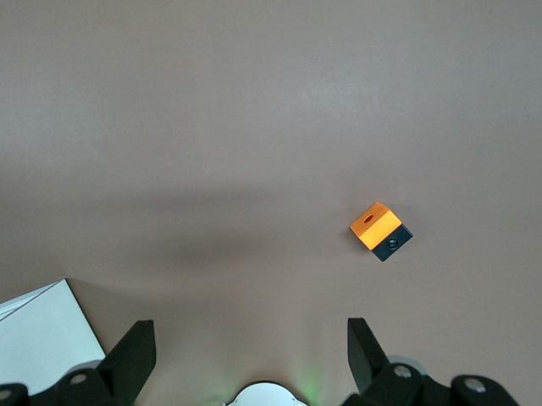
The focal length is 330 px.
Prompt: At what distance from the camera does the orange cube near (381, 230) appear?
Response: ~56.3 cm

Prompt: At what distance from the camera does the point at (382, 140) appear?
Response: ~60.5 cm

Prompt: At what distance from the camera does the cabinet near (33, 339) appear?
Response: ~54.0 cm

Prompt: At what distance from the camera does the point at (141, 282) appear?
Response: ~66.8 cm

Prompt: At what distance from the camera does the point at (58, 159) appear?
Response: ~61.7 cm

